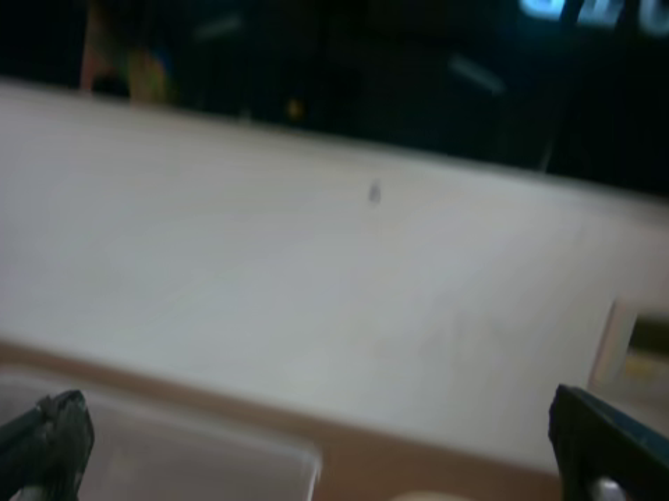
Looking through the camera, the spot at pixel 597,78 is about 63.2cm away.
Looking through the camera, the spot at pixel 317,114 is about 66.6cm away.
Looking through the camera, the spot at pixel 240,439 is about 38.6cm away.
Looking through the camera, the spot at pixel 0,231 is about 66.2cm away.
Looking through the camera, the spot at pixel 441,156 is about 66.0cm away.
